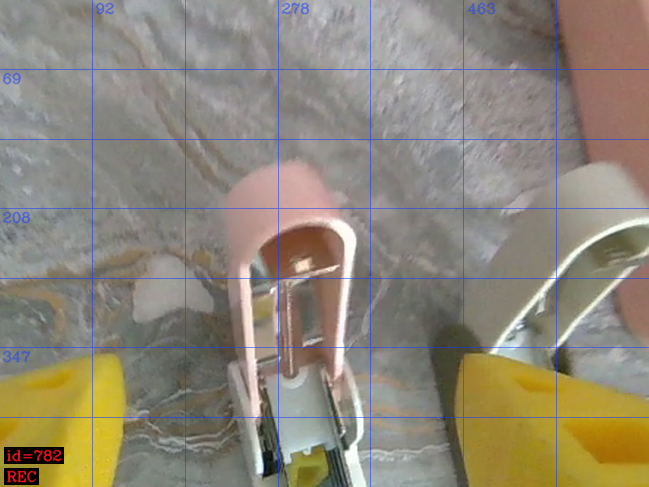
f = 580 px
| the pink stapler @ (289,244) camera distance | 10 centimetres |
